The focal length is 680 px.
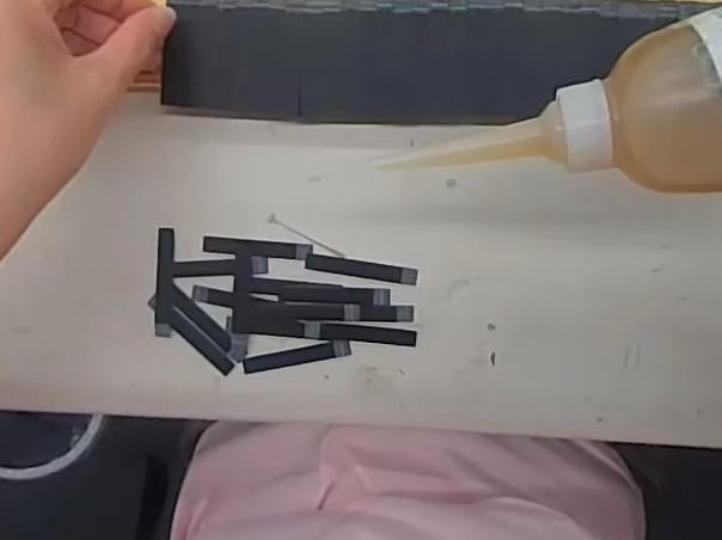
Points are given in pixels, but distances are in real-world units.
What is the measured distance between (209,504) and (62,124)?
30.3 cm

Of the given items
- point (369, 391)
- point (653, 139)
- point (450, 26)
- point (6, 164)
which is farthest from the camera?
point (369, 391)

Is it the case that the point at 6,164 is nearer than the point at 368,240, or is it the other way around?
the point at 6,164

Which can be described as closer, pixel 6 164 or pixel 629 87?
pixel 629 87

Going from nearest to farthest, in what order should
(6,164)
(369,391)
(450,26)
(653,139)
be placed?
(653,139) < (6,164) < (450,26) < (369,391)

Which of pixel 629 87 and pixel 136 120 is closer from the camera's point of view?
pixel 629 87

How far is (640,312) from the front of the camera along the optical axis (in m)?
0.36

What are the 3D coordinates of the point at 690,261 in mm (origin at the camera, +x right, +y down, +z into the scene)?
(169, -5, 349)

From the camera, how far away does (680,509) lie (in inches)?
21.70

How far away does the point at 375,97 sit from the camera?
35.0 cm

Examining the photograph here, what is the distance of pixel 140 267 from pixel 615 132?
26.6cm

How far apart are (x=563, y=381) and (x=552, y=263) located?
64 millimetres

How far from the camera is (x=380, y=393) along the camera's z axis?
1.225 feet

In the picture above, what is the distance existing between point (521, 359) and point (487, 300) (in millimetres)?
37

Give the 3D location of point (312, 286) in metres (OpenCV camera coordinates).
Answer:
(-0.026, 0.009, 0.371)

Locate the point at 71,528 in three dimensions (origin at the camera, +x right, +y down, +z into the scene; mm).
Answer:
(-411, 367, 962)

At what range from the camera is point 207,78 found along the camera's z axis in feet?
1.17

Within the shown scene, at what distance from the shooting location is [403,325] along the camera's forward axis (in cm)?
36.8

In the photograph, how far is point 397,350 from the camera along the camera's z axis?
37.0 cm

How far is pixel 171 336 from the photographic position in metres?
0.38

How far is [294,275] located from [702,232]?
0.21 m

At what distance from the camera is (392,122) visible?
0.35 m

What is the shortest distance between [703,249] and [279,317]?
225 millimetres
